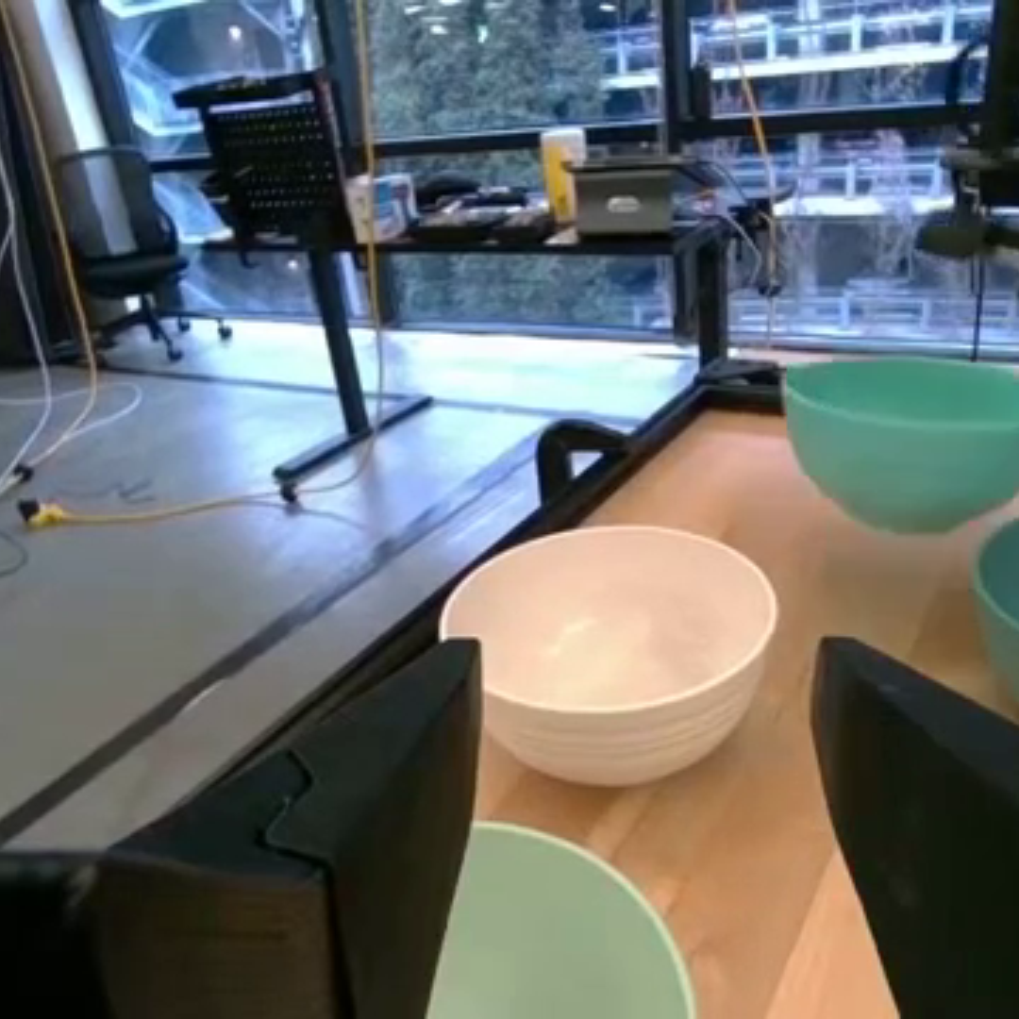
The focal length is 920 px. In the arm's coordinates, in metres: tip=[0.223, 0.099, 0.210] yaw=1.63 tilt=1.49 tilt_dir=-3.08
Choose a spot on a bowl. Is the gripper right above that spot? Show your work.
Bowl: pixel (918, 440)
Going straight down, the gripper lands: below the image
Offset right in the image ≈ 0.151 m
Offset up in the image ≈ 0.328 m
Image right, in the arm's axes = (cos(yaw), sin(yaw)) = (cos(1.63), sin(1.63)) = (-0.059, 0.998)
Image up, in the arm's axes = (-sin(yaw), cos(yaw)) = (-0.998, -0.059)
Move = offset right × image right + offset up × image up = 0.151 × (-0.059, 0.998) + 0.328 × (-0.998, -0.059) = (-0.336, 0.131) m
Goal = tip + move = (0.223, 0.099) + (-0.336, 0.131) = (-0.113, 0.230) m
Length of the move = √((-0.336)² + 0.131²) = 0.361 m
Lined up (within 0.02 m)? 0.361 ≥ 0.02, so no
